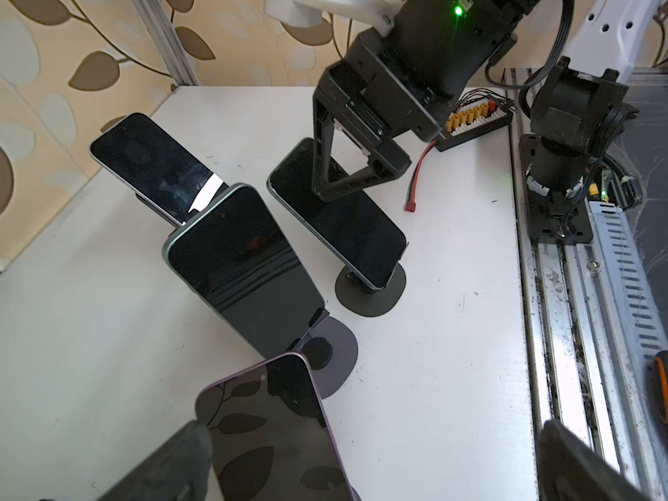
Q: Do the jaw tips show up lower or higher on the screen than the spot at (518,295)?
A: In the 2D image, the jaw tips appear lower than the spot at (518,295).
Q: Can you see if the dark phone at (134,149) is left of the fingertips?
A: yes
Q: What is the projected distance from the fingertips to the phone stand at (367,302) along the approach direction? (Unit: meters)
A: Moving straight along its axis, the tool tip reaches the level of the phone stand at (367,302) after 0.251m.
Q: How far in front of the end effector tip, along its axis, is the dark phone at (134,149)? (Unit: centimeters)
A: The forward distance from the fingertips along the gripper's axis to the dark phone at (134,149) is 29.6cm.
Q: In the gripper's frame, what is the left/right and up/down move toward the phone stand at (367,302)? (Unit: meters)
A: The sideways and vertical offset from the gripper's axis to the phone stand at (367,302) is 0.008m to the left and 0.134m down.
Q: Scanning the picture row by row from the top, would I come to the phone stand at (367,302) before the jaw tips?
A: Yes.
